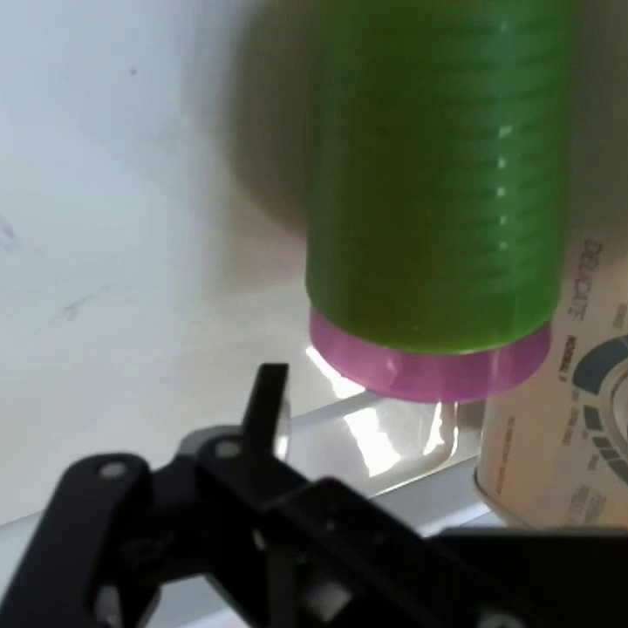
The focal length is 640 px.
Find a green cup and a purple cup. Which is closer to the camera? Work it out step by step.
Green cup: at (439, 192), depth ≈ 14.9 cm
Purple cup: at (429, 371), depth ≈ 17.3 cm
Comparison: 14.9 < 17.3
Closer to the camera: green cup
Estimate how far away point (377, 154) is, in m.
0.149
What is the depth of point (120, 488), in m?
0.102
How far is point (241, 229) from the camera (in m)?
0.206
